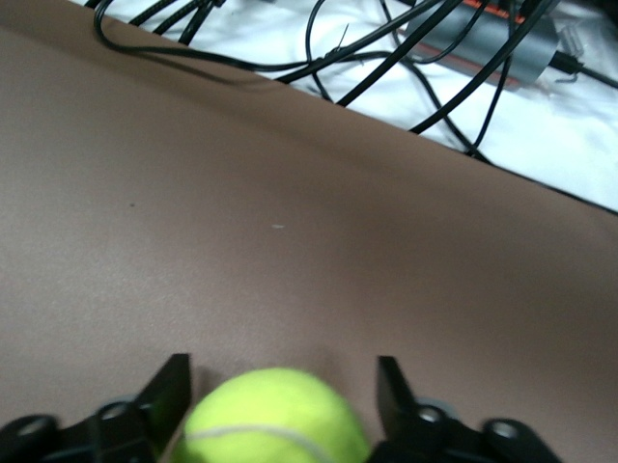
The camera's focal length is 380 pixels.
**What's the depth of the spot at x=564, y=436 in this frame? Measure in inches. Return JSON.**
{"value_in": 6.4}

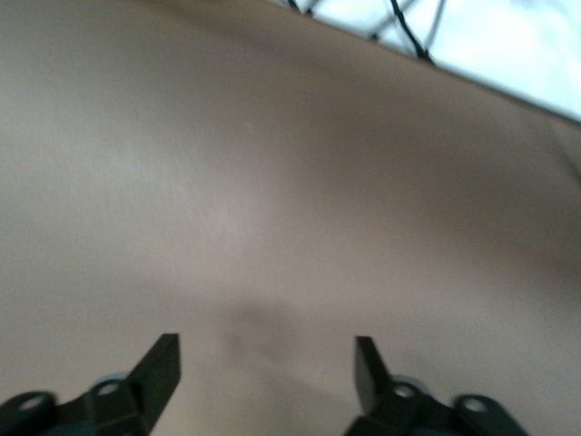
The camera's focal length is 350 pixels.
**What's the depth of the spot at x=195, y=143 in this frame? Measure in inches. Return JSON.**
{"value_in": 8.7}

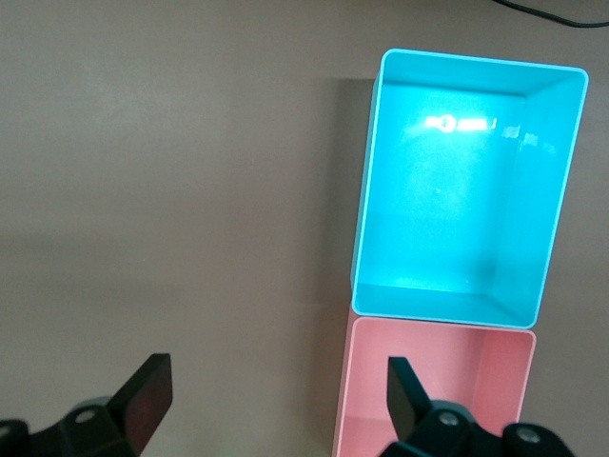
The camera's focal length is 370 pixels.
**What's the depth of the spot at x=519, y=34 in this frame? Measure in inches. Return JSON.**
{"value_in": 19.8}

